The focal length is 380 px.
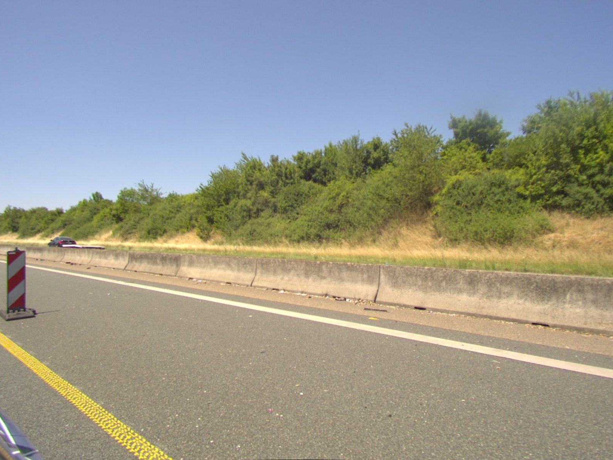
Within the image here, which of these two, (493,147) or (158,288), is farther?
(493,147)

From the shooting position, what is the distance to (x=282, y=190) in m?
45.2

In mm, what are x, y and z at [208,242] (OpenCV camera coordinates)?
(-12238, 1560, 47310)

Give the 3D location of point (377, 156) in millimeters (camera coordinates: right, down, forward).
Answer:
(7704, -7777, 41813)

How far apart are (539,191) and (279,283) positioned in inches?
986

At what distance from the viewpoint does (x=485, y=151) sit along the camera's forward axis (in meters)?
36.0

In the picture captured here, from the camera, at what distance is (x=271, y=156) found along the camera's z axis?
56.1 metres

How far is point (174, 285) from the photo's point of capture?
1092 centimetres

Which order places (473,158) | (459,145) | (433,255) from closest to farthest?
(433,255) < (473,158) < (459,145)

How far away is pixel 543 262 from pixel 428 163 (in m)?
13.9

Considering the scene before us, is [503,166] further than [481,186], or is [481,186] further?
[503,166]

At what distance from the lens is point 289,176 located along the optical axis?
46209mm

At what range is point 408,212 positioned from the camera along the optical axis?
34841 mm

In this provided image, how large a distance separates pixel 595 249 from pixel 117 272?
25.7m

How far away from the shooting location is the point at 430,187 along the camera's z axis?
3706 cm

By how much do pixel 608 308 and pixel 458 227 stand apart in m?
24.2

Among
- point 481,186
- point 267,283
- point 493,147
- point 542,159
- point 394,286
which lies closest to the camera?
point 394,286

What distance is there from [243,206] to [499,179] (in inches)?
1129

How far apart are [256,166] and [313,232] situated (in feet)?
59.3

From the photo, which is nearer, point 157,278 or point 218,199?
point 157,278

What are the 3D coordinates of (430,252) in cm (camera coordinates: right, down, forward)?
(904, 160, 2797)

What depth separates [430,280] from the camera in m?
7.49

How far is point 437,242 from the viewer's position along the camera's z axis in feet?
97.2
